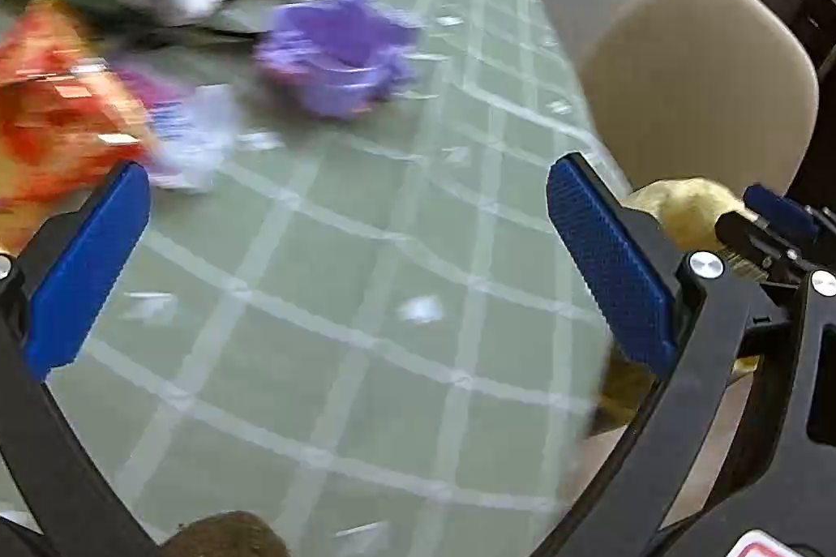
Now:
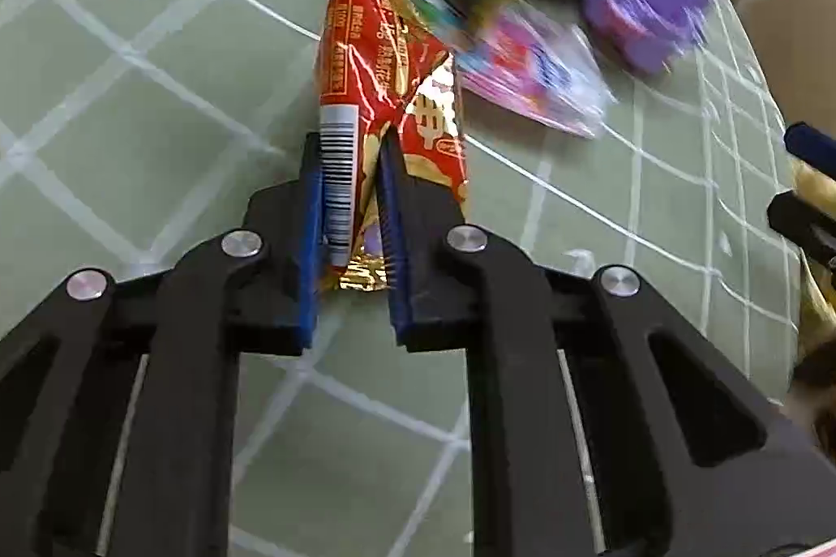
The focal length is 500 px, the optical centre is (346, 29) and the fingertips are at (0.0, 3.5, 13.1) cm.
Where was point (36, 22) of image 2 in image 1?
out of view
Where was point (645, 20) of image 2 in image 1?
[299, 65]
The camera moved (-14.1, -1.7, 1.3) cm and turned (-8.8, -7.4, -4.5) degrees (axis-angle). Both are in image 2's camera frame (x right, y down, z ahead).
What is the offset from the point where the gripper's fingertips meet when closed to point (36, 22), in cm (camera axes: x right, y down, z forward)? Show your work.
Same point in image 1: out of view, so can't triangulate
Depth ≈ 14.6 cm
Right of the camera ≈ -10.6 cm
Down from the camera ≈ -0.2 cm
From the fingertips = (right, down, depth) − fingertips = (-10.6, -0.2, 14.6) − (0.0, 3.5, 13.1) = (-10.6, -3.7, 1.5) cm
Would closing now pinch that exact spot? no
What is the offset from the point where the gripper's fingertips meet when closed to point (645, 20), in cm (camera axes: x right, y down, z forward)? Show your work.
Same point in image 1: (299, 65)
Lens distortion: too large to triangulate
Depth ≈ 21.9 cm
Right of the camera ≈ 15.1 cm
Down from the camera ≈ -0.4 cm
From the fingertips = (right, down, depth) − fingertips = (15.1, -0.4, 21.9) − (0.0, 3.5, 13.1) = (15.1, -3.9, 8.8) cm
Would closing now pinch that exact spot? no
